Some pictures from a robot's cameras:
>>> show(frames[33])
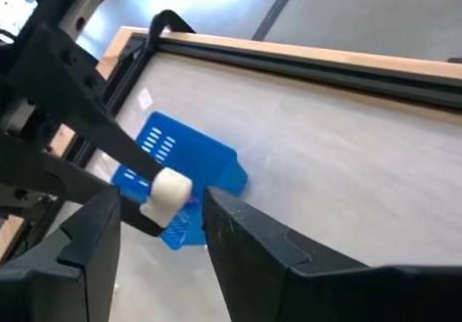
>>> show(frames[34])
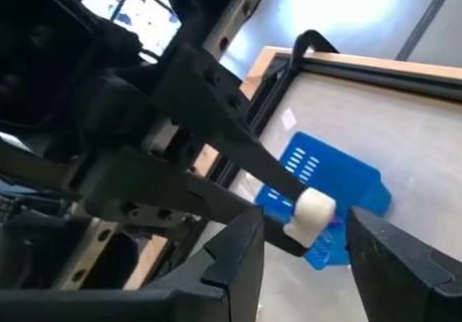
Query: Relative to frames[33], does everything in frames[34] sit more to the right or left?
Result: right
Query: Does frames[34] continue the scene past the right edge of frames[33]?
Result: no
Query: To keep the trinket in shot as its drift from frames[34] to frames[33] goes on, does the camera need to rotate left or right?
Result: left
